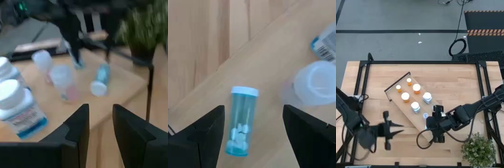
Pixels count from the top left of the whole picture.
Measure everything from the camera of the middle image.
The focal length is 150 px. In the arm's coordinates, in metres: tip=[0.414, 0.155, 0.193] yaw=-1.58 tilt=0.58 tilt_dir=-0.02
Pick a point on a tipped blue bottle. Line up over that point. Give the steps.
Tipped blue bottle: at (241, 120)
Where the gripper would land: (250, 112)
Gap right in the picture ≈ -0.008 m
Gap up in the picture ≈ -0.007 m
Picture right, in the arm's axes = (cos(yaw), sin(yaw)) = (cos(-1.58), sin(-1.58)) = (-0.009, -1.000)
Picture up, in the arm's axes = (-sin(yaw), cos(yaw)) = (1.000, -0.009)
Move = gap right * picture right + gap up * picture up = -0.008 * (-0.009, -1.000) + (-0.007) * (1.000, -0.009) = (-0.007, 0.008) m
Target = tip + move = (0.414, 0.155) + (-0.007, 0.008) = (0.407, 0.163) m
Length of the move = sqrt((-0.007)^2 + 0.008^2) = 0.011 m
Already lined up (within 0.02 m)? 0.011 < 0.02, so yes
